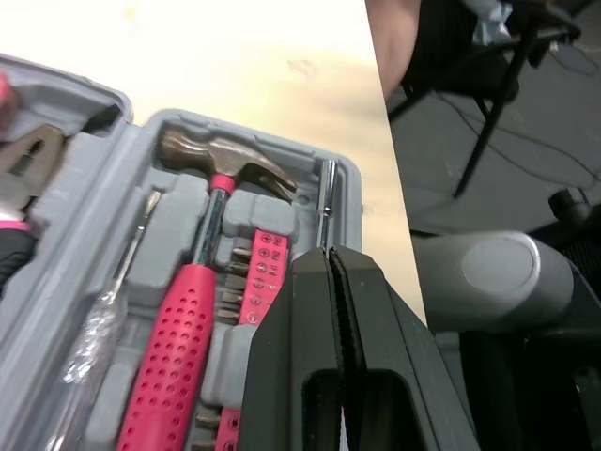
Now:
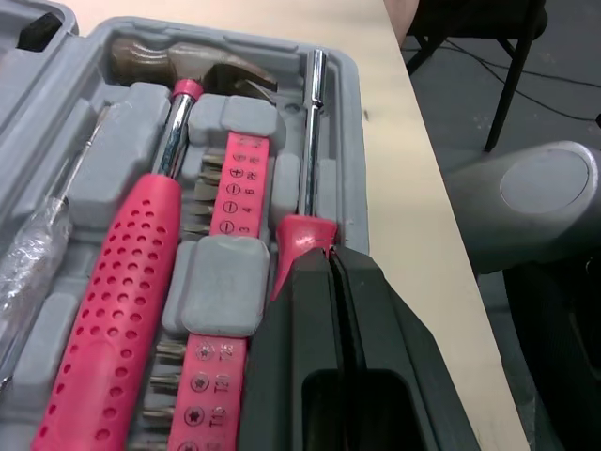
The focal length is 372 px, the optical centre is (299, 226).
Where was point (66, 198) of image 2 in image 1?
[124, 280]
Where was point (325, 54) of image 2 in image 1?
[336, 162]
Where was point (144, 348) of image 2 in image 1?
[187, 417]
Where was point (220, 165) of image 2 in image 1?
[247, 259]
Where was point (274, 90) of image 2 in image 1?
[293, 191]
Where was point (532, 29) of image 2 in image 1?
[506, 95]
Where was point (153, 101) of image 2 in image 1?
[196, 195]
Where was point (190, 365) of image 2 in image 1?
[223, 434]
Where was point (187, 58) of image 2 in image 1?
[224, 155]
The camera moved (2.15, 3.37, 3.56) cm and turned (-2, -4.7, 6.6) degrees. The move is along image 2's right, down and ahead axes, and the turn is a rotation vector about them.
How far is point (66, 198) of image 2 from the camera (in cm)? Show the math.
Same point in image 1: (124, 280)
Lens distortion: small
Corrected for the turn = (124, 280) rotated by (2, 4.7, -6.6) degrees = (167, 283)
Disparity in x = 167 − 66 = 101 px
Pixels from centre = 167 − 299 = -132 px
Depth = (focal length × move right − pixels from centre × move ahead) ÷ disparity = (372 × 2.15 − (-132) × 3.56) ÷ 101 = (799.8 − (-469.92)) ÷ 101 = 1269.72 ÷ 101 = 12.6 cm
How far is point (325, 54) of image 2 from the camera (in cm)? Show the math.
Same point in image 1: (336, 162)
Lens distortion: small
Corrected for the turn = (336, 162) rotated by (2, 4.7, -6.6) degrees = (359, 142)
Disparity in y = 142 − 54 = 88 px
Pixels from centre = 142 − 226 = -84 px
Depth = (focal length × move down − pixels from centre × move ahead) ÷ disparity = (372 × 3.37 − (-84) × 3.56) ÷ 88 = (1253.64 − (-299.04)) ÷ 88 = 1552.68 ÷ 88 = 17.6 cm
